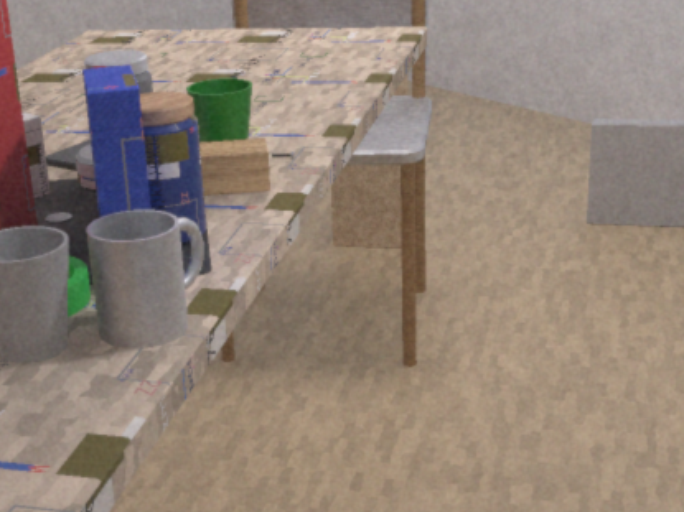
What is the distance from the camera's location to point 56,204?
48.30 inches

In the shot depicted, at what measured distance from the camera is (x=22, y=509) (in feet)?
2.35

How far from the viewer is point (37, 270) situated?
34.09 inches

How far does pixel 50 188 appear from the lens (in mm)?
1277

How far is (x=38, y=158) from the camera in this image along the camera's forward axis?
4.070ft

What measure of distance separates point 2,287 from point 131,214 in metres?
0.12

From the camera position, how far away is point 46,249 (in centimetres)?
92.2

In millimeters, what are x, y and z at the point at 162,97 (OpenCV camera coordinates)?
(-157, -138, 1090)

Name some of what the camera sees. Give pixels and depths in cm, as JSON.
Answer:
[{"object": "cup", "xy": [23, 290], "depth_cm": 86.8}, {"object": "mug", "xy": [142, 277], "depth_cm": 89.5}, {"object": "block", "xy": [234, 167], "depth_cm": 122.7}]

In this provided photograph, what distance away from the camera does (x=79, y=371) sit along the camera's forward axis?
88.2 centimetres

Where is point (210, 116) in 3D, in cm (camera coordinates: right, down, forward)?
(-13.8, -14.7, 131.2)

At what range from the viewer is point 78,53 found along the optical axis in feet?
6.20
